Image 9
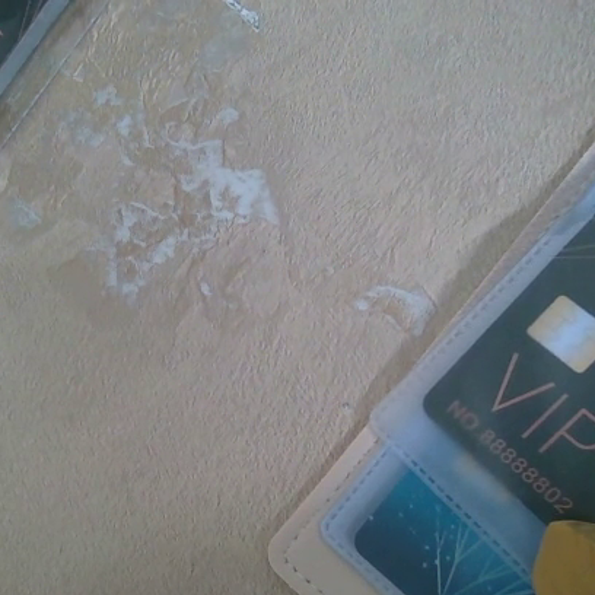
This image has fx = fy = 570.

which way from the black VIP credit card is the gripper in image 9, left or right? left
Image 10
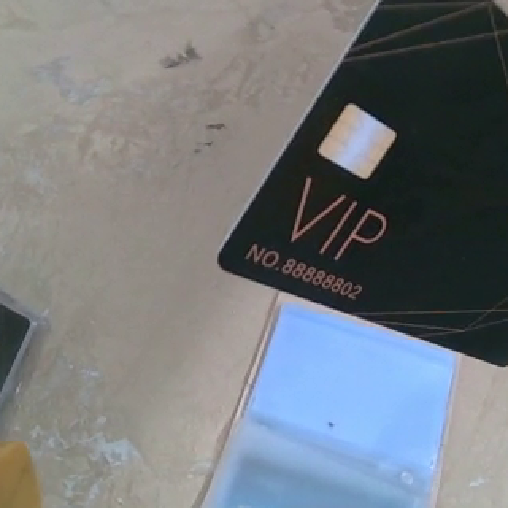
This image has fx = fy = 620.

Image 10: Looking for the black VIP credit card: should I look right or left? right
